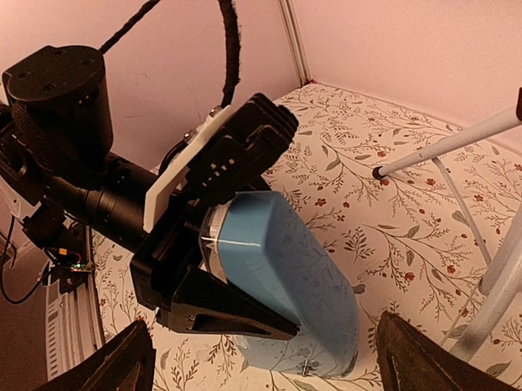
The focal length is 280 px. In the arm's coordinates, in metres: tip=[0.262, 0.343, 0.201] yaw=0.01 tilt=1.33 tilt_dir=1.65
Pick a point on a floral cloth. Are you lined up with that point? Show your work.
Floral cloth: pixel (395, 232)
Spot straight below the gripper: below the image
Offset right in the image ≈ 0.125 m
Offset up in the image ≈ 0.182 m
Image right, in the arm's axes = (cos(yaw), sin(yaw)) = (cos(0.01), sin(0.01)) = (1.000, 0.010)
Image up, in the arm's axes = (-sin(yaw), cos(yaw)) = (-0.010, 1.000)
Move = offset right × image right + offset up × image up = 0.125 × (1.000, 0.010) + 0.182 × (-0.010, 1.000) = (0.123, 0.183) m
Target = tip + move = (0.262, 0.343) + (0.123, 0.183) = (0.385, 0.526) m
Length of the move = √(0.123² + 0.183²) = 0.220 m
Lined up (within 0.02 m)? 0.220 ≥ 0.02, so no
